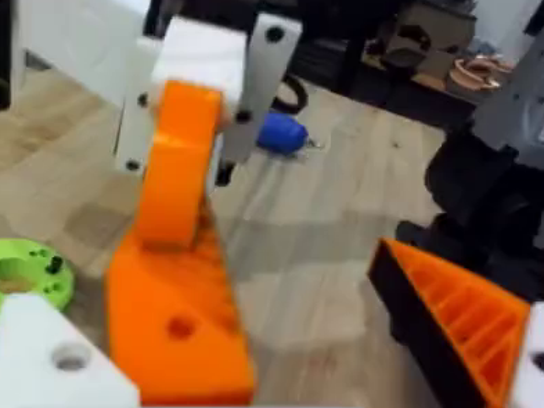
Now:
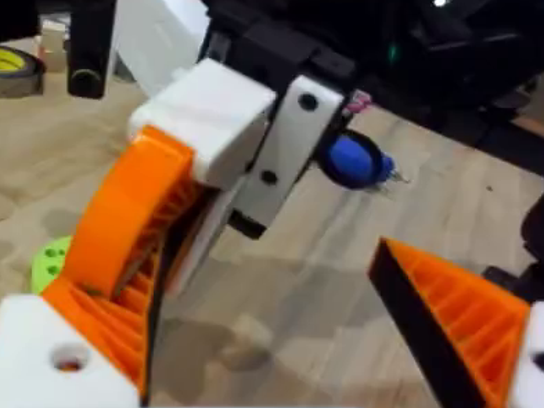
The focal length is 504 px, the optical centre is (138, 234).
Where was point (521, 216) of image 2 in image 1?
[424, 169]
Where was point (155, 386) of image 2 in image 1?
hidden
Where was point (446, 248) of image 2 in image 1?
[361, 208]
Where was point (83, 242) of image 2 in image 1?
moved
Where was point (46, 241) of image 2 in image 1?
out of view
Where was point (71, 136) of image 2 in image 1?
out of view
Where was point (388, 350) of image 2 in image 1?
[316, 315]
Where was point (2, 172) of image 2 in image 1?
out of view
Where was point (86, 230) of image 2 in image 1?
moved
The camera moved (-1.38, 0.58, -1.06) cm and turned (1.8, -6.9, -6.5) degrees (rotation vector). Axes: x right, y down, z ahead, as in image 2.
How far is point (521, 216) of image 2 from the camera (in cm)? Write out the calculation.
Same point in image 1: (424, 169)
Lens distortion: small
With the camera's turn undone = (424, 169) rotated by (-1.8, 6.9, 6.5) degrees = (515, 219)
Parallax in x = 515 - 521 = -6 px, too small to triangulate
Depth: about 66.7 cm
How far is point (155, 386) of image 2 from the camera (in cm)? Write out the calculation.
Same point in image 1: hidden, so can't triangulate
Depth: about 33.3 cm
